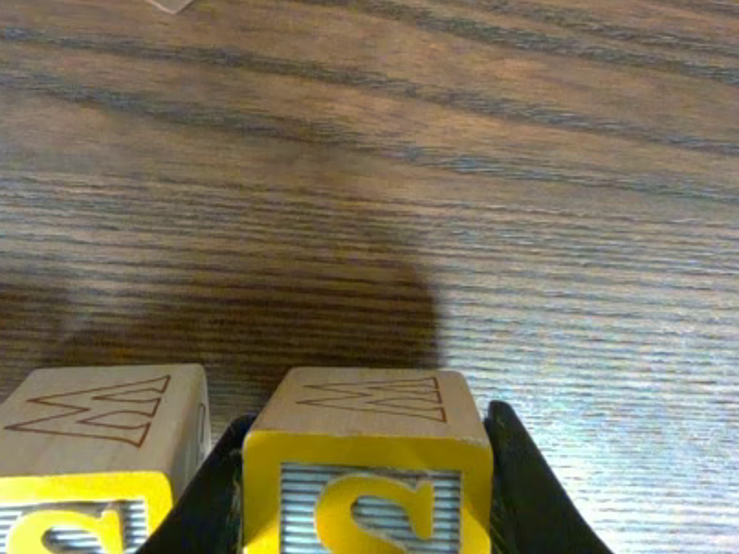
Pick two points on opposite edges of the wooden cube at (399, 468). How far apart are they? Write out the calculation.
Physical size ≈ 3.1 cm
Edges: (244, 468), (492, 468)
Apparent size = 492 - 244 = 248 px
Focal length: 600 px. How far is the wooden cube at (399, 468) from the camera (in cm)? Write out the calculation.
Distance = focal length · physical size / apparent size = 600 · 3.1 / 248 = 7.5 cm
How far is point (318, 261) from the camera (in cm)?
10.5
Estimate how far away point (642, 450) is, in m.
0.12
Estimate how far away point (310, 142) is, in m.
0.10
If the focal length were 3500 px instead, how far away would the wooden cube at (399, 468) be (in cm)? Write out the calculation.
Distance = focal length · physical size / apparent size = 3500 · 3.1 / 248 = 43.8 cm
